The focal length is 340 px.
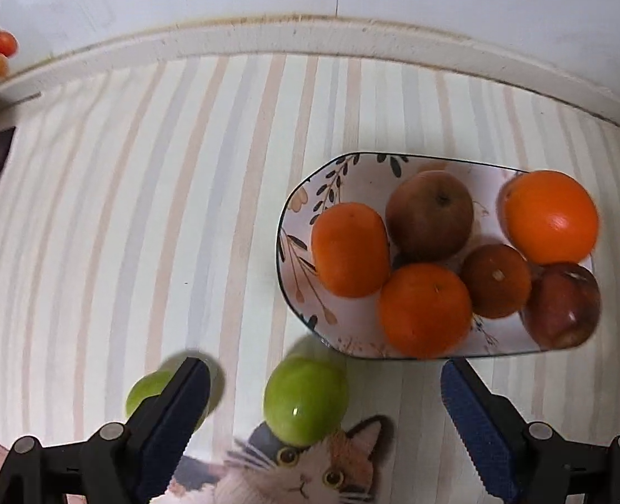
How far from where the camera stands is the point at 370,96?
31.6cm

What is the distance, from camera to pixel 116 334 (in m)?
0.254

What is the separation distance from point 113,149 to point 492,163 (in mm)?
388

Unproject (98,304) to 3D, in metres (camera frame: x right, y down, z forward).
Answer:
(-0.191, 0.045, 0.261)

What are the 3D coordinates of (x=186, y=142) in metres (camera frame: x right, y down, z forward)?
(-0.120, -0.107, 0.305)

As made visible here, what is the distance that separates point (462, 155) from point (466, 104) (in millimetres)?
71

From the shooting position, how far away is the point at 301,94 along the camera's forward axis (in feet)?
1.042

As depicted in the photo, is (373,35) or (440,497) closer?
(440,497)

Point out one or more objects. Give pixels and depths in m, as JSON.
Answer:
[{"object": "floral plate", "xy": [299, 207], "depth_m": 0.255}, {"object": "brown apple", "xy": [430, 215], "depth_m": 0.206}, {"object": "dark red apple", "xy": [563, 305], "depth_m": 0.187}]

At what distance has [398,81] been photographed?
1.057 feet

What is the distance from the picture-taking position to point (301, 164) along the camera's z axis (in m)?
0.294

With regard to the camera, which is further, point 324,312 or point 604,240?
point 604,240

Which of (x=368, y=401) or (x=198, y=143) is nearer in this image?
(x=368, y=401)

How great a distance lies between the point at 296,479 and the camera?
21.8 centimetres

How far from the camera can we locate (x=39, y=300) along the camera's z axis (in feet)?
0.862

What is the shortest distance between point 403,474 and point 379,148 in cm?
28.0

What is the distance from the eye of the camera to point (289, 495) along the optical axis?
0.214 meters

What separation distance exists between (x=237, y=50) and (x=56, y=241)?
284 millimetres
